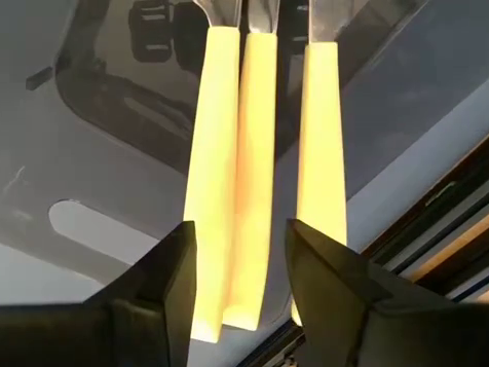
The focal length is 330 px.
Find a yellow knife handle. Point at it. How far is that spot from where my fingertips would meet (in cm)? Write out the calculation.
Where the fingertips would meet: pixel (236, 243), depth ≈ 10.9 cm
Yellow knife handle: pixel (255, 157), depth ≈ 10.9 cm
Ahead = object depth − fingertip depth = 10.9 − 10.9 = 0.0 cm
Right of the fingertips ≈ 0.6 cm
Down from the fingertips ≈ -2.8 cm
Total distance = √(ahead² + right² + down²) = √(0.0² + 0.6² + (-2.8)²) = 2.9 cm
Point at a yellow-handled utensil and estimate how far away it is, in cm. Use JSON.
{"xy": [322, 178], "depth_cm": 11.1}
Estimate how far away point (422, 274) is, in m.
0.218
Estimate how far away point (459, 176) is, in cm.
18.0
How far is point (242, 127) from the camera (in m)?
0.108
